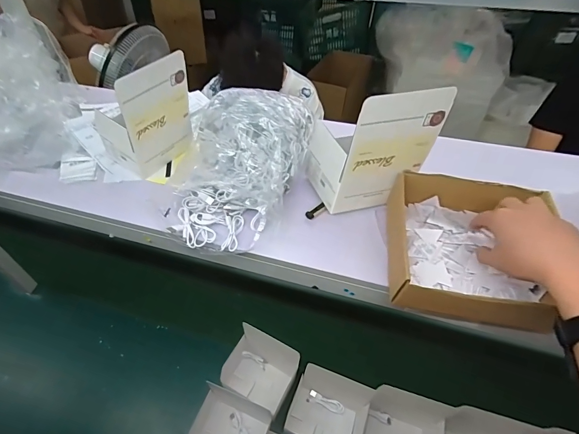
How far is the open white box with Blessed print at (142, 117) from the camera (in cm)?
64.3
